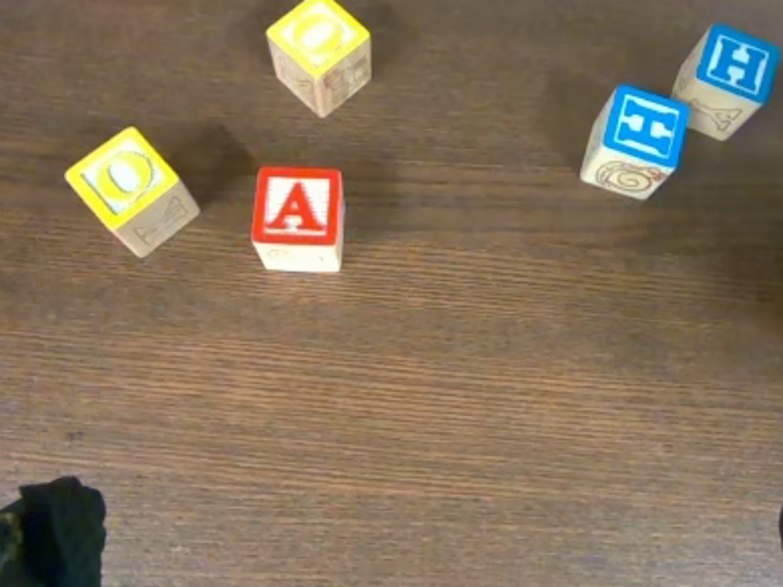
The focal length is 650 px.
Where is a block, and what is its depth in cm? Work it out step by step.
Location: (125, 179)
Endpoints: (97, 150), (171, 235)
Apparent span = sqrt((171 - 97)^2 + (235 - 150)^2) = 113 px
Actual span: about 4.0 cm
Distance = focal length * actual span / apparent span = 650 * 4.0 / 113 = 23.0 cm
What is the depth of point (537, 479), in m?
0.242
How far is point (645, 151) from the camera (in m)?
0.251
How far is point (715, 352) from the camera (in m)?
0.260
